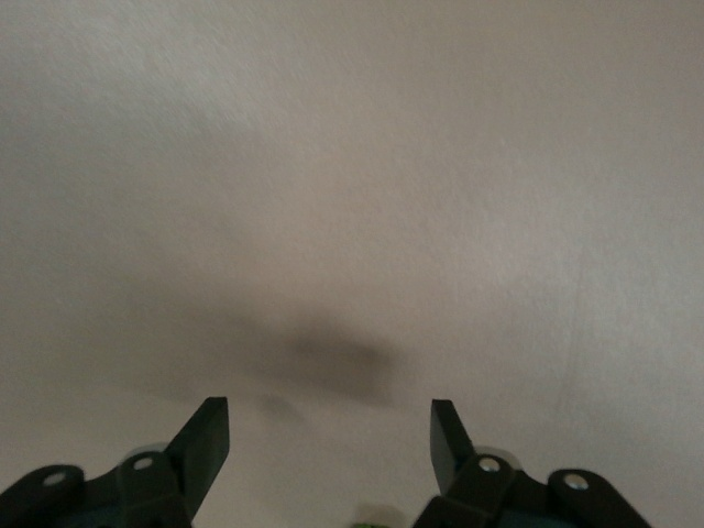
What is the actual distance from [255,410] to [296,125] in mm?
115

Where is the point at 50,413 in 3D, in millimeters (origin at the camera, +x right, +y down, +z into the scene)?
(-126, 59, 174)

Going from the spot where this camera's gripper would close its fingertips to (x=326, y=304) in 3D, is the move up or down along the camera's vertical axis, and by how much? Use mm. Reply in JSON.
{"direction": "up", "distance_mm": 48}

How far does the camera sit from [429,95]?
0.159m

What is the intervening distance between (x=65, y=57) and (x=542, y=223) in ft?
0.621

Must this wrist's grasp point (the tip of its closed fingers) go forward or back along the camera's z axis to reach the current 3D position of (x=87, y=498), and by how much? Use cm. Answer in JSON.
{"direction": "back", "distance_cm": 6.1}

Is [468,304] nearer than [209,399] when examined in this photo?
No

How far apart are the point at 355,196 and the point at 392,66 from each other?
49 mm

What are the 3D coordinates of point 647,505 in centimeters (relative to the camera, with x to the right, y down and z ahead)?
(13.0, 10.6, 18.9)

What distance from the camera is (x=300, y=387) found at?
6.91 inches

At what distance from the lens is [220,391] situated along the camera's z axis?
17.5cm

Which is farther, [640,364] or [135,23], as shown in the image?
[640,364]

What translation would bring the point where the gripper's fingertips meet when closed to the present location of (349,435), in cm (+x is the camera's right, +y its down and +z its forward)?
(0.8, 0.8, 1.5)

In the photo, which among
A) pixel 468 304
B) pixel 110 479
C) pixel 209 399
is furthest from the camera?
pixel 468 304

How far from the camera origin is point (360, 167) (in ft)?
0.533

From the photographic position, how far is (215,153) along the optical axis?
16.0 centimetres

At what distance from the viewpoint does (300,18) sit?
0.504ft

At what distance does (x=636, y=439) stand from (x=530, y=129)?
0.141m

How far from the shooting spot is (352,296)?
170 mm

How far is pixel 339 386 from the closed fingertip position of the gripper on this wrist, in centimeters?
1.8

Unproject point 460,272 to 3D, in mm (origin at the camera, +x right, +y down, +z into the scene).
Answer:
(42, 1, 170)

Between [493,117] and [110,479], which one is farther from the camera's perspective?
[493,117]

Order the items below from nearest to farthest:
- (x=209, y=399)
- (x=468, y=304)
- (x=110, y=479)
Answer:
(x=110, y=479) < (x=209, y=399) < (x=468, y=304)

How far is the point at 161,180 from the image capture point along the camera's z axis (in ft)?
0.528

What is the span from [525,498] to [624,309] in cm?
10.7

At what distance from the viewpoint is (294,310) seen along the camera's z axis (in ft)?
0.559
